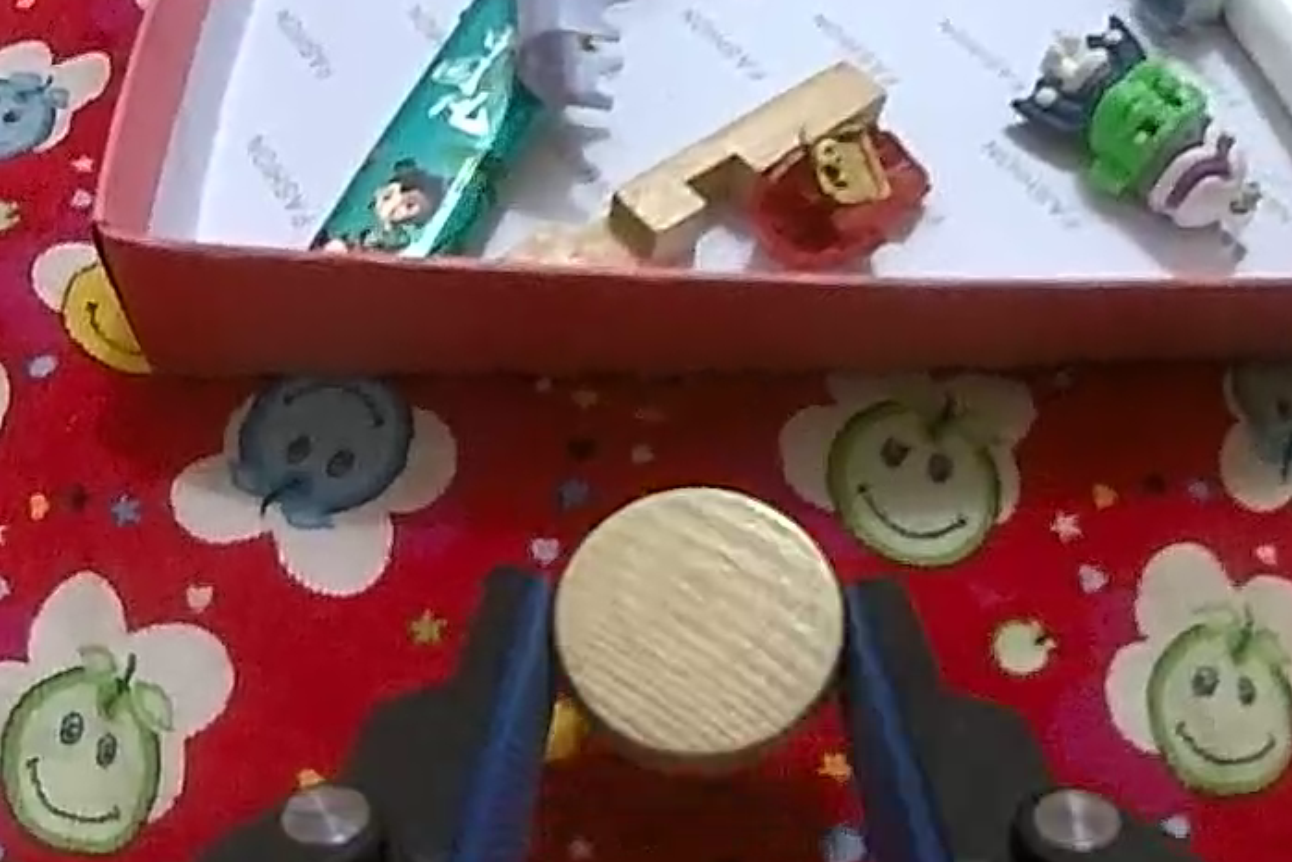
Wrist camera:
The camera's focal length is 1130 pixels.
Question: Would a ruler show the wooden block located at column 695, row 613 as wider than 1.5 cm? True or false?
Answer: true

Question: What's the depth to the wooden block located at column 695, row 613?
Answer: It's 11.6 cm away.

